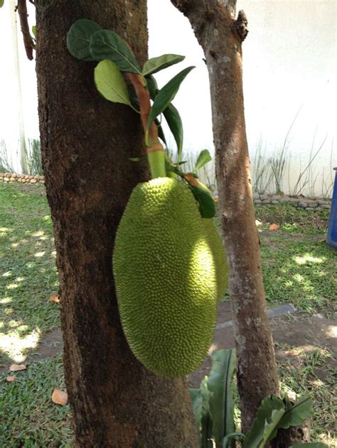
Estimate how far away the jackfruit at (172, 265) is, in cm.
55.6
